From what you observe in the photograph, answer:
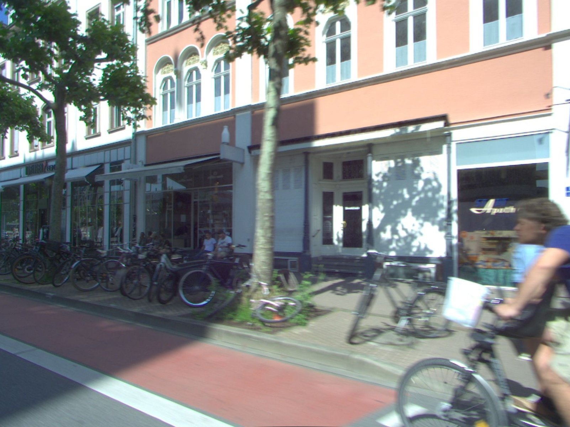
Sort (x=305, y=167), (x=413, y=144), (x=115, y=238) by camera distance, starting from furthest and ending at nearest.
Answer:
1. (x=115, y=238)
2. (x=305, y=167)
3. (x=413, y=144)

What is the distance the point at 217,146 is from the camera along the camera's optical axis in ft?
44.5

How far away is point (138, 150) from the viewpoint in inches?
637

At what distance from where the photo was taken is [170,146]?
594 inches

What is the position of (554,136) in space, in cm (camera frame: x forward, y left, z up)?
(781, -616, 169)

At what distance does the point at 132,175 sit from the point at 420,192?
9631 mm

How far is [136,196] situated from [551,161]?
1526 centimetres

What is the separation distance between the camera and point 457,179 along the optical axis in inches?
359

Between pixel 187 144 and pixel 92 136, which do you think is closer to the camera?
pixel 187 144

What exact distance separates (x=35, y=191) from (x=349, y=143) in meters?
24.9

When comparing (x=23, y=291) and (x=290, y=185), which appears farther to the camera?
(x=290, y=185)

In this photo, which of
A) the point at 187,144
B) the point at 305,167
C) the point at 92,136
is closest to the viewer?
the point at 305,167

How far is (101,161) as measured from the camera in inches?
693

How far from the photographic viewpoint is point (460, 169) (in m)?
8.85

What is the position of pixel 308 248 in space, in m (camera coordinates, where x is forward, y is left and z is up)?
(11.28, -0.76, -1.10)

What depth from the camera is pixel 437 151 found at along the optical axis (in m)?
9.39

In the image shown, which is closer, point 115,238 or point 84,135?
point 115,238

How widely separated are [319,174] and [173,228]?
673 cm

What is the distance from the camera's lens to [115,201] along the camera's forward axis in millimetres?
18424

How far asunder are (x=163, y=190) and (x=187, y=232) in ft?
6.52

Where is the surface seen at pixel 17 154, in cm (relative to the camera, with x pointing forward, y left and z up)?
(2327, 1723, 364)

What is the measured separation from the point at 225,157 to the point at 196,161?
144 cm

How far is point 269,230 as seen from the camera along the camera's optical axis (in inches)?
236
